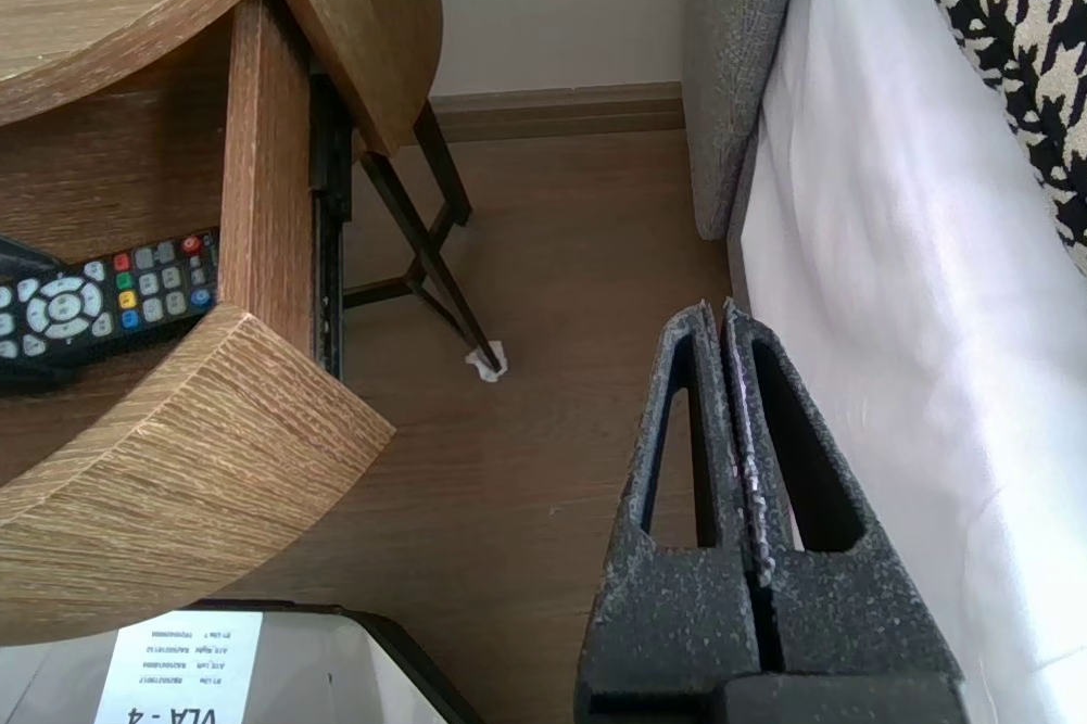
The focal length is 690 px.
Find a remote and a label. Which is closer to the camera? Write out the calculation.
Remote: at (85, 312), depth ≈ 34.9 cm
Label: at (177, 686), depth ≈ 48.6 cm
Compare the depths: 34.9 < 48.6
Answer: remote
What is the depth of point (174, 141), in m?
0.395
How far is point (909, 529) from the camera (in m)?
0.286
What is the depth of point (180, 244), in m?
0.365
